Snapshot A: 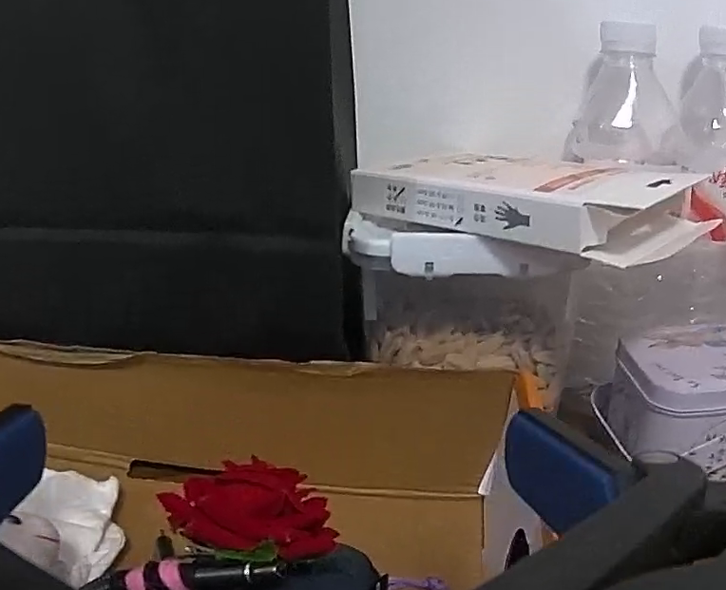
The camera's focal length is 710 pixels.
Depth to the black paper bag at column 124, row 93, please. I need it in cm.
30.1
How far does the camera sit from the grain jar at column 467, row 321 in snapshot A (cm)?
33.9
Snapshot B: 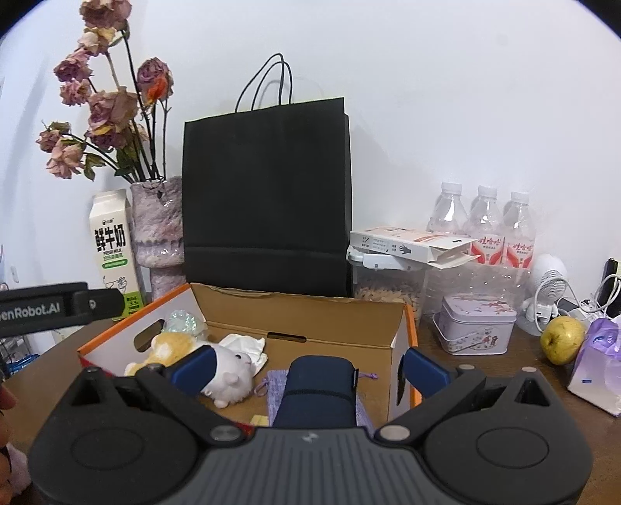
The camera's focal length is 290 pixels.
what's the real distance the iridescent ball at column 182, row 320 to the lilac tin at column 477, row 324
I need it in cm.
37.9
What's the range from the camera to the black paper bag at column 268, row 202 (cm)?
37.0
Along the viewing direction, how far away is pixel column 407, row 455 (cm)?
4.7
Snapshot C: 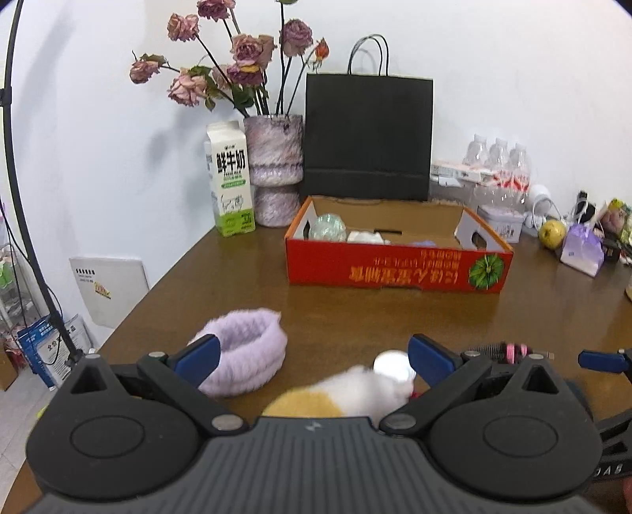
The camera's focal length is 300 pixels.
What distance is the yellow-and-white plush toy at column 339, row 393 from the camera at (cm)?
18.8
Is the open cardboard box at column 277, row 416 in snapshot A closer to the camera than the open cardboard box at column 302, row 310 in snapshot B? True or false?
True
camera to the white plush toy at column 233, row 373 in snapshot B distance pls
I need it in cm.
26.1
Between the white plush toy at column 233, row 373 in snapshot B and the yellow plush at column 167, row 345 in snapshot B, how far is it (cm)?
7.8
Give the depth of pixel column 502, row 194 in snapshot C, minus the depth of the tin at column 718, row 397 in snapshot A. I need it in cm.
29.9
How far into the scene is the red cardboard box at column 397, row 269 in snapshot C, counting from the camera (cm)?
38.6
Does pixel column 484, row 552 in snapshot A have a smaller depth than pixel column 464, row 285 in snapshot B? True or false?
True
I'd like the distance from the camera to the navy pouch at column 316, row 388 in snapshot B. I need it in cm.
25.0
